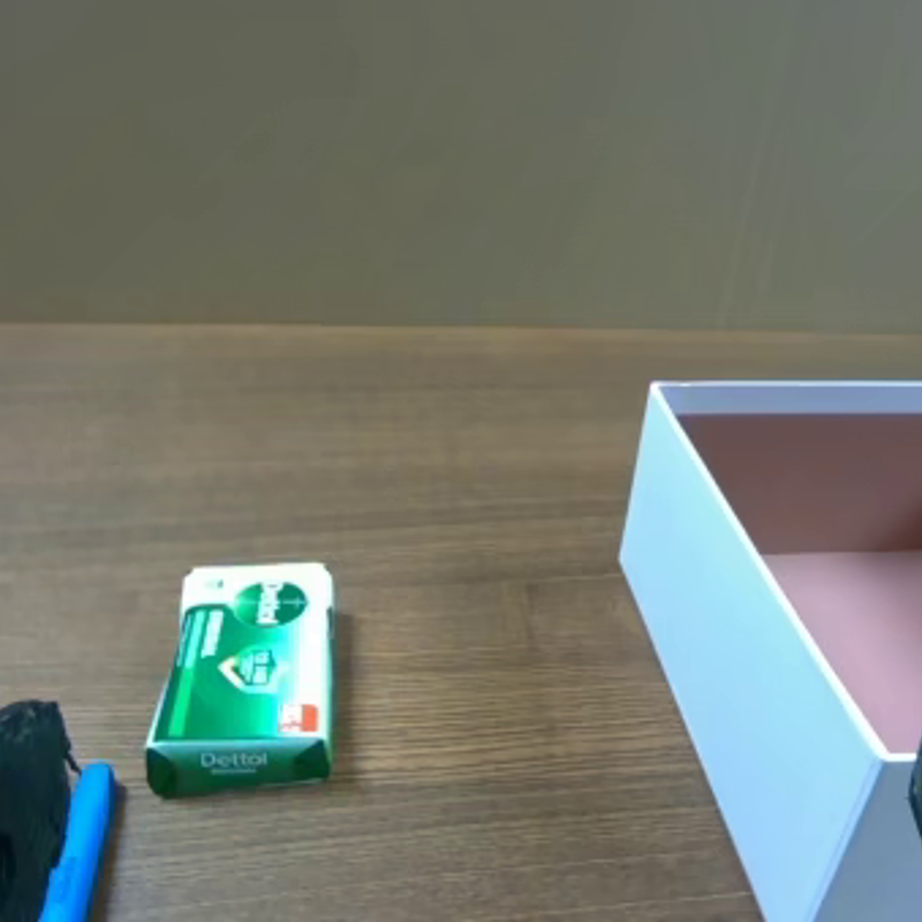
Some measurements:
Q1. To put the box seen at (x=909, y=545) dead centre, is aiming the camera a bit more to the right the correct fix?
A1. yes

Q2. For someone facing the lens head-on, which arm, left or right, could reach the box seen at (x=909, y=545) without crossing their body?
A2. left

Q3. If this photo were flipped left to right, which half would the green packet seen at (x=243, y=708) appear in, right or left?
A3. right

